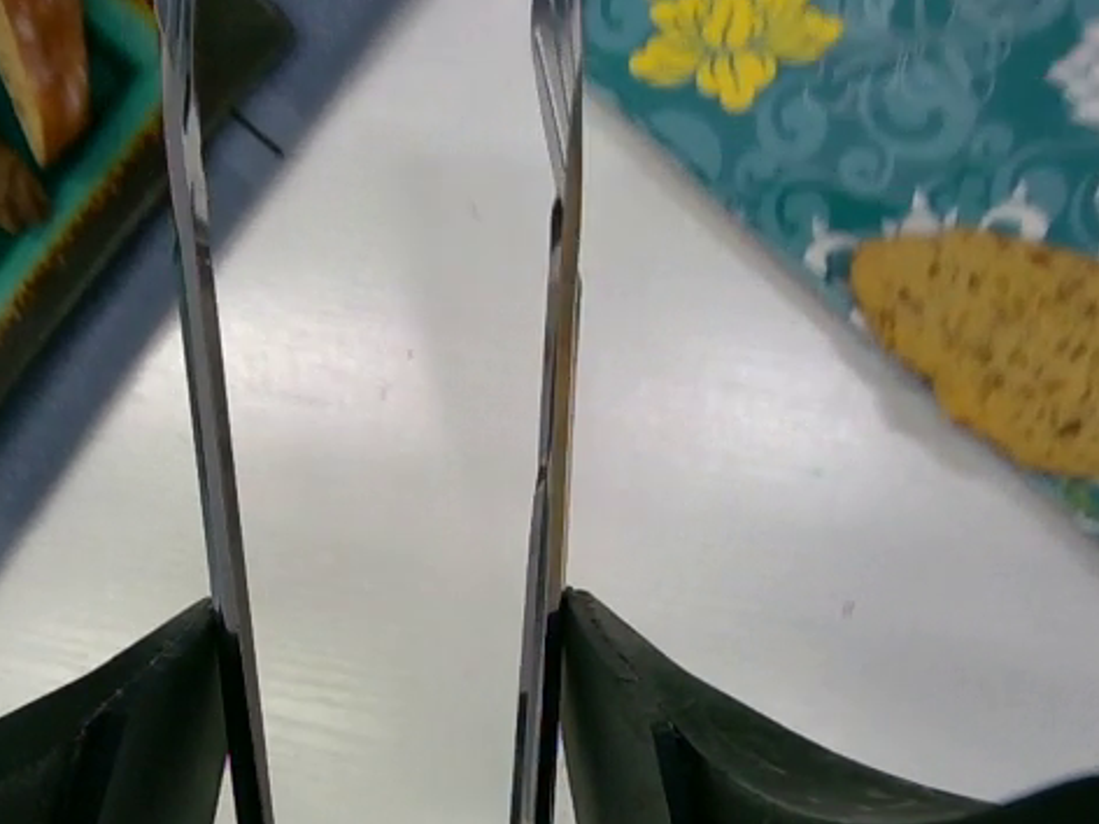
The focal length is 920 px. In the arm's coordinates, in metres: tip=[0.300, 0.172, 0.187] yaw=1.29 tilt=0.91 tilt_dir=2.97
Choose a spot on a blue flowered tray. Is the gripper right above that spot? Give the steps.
Blue flowered tray: at (855, 82)
Where the gripper would land: (479, 564)
Gap right in the picture ≈ 0.120 m
Gap up in the picture ≈ 0.149 m
Picture right, in the arm's axes = (cos(yaw), sin(yaw)) = (cos(1.29), sin(1.29)) = (0.277, 0.961)
Picture up, in the arm's axes = (-sin(yaw), cos(yaw)) = (-0.961, 0.277)
Move = gap right × picture right + gap up × picture up = 0.120 × (0.277, 0.961) + 0.149 × (-0.961, 0.277) = (-0.110, 0.157) m
New position = tip + move = (0.300, 0.172) + (-0.110, 0.157) = (0.190, 0.329) m
Length of the move = √((-0.110)² + 0.157²) = 0.192 m
Lined up (within 0.02 m)? 0.192 ≥ 0.02, so no
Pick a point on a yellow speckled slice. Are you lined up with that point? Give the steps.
Yellow speckled slice: at (1037, 343)
Where the gripper would land: (479, 564)
Gap right in the picture ≈ 0.162 m
Gap up in the picture ≈ 0.063 m
Picture right, in the arm's axes = (cos(yaw), sin(yaw)) = (cos(1.29), sin(1.29)) = (0.277, 0.961)
Picture up, in the arm's axes = (-sin(yaw), cos(yaw)) = (-0.961, 0.277)
Move = gap right × picture right + gap up × picture up = 0.162 × (0.277, 0.961) + 0.063 × (-0.961, 0.277) = (-0.016, 0.173) m
New position = tip + move = (0.300, 0.172) + (-0.016, 0.173) = (0.284, 0.345) m
Length of the move = √((-0.016)² + 0.173²) = 0.174 m
Lined up (within 0.02 m)? 0.174 ≥ 0.02, so no
